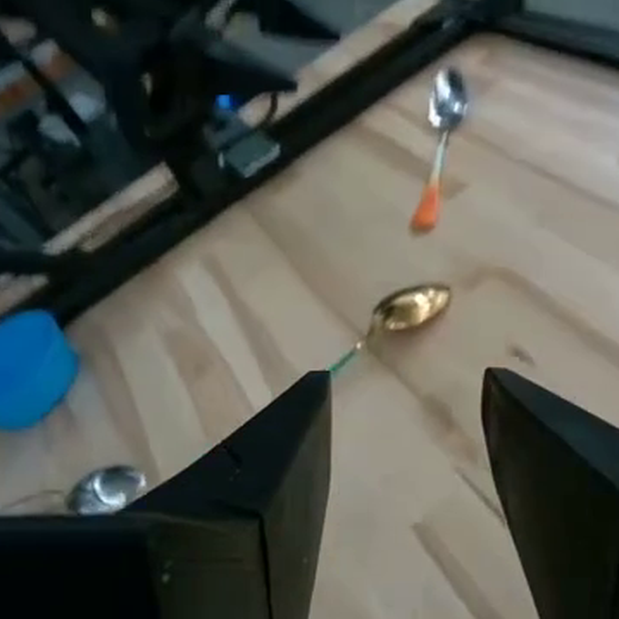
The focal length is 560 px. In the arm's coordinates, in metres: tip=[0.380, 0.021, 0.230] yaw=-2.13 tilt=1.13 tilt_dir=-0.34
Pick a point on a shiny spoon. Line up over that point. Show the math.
Shiny spoon: pixel (112, 487)
Where the gripper would land: below the image
Offset right in the image ≈ -0.318 m
Offset up in the image ≈ 0.121 m
Image right, in the arm's axes = (cos(yaw), sin(yaw)) = (cos(-2.13), sin(-2.13)) = (-0.531, -0.848)
Image up, in the arm's axes = (-sin(yaw), cos(yaw)) = (0.848, -0.531)
Move = offset right × image right + offset up × image up = -0.318 × (-0.531, -0.848) + 0.121 × (0.848, -0.531) = (0.271, 0.205) m
Goal = tip + move = (0.380, 0.021) + (0.271, 0.205) = (0.651, 0.226) m
Distance to move = √(0.271² + 0.205²) = 0.340 m
Already lined up (within 0.02 m)? 0.340 ≥ 0.02, so no
